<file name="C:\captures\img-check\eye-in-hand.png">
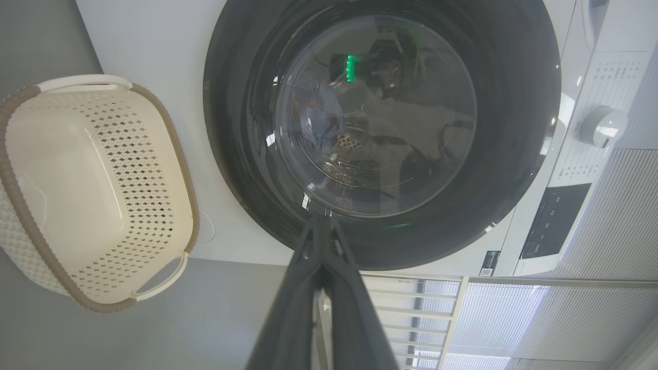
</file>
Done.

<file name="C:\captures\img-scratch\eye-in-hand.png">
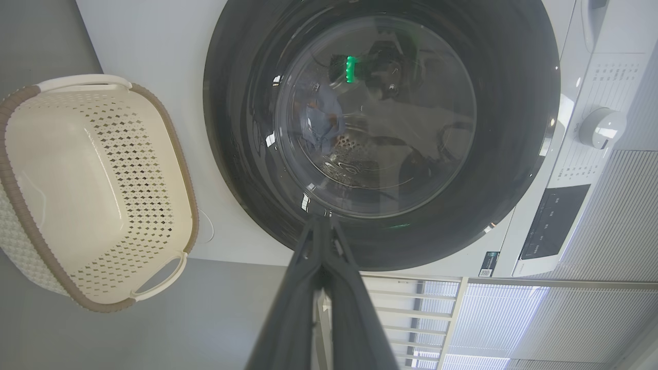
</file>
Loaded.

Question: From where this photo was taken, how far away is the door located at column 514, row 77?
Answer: 272 millimetres.

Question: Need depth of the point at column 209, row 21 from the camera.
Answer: 327 millimetres.

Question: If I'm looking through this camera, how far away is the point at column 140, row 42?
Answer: 353 millimetres.

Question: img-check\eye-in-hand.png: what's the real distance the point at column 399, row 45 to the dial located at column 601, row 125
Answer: 280 millimetres.

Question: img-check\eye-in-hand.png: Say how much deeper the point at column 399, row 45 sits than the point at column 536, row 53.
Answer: 60 millimetres.

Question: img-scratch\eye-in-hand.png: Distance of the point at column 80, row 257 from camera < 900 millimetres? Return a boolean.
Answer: True

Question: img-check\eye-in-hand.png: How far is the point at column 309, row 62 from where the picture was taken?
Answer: 342 millimetres.

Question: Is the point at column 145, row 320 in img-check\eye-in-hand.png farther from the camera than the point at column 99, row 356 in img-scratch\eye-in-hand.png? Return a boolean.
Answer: True

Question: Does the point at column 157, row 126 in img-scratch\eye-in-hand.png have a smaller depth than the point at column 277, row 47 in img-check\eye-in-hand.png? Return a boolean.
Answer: False

